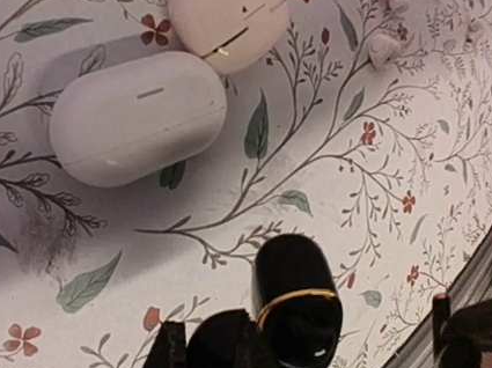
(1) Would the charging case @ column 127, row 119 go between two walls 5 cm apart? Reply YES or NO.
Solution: YES
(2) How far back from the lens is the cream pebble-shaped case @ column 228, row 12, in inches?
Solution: Looks like 5.7 in.
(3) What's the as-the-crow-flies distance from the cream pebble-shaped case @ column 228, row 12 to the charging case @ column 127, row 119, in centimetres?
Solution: Around 5.8 cm.
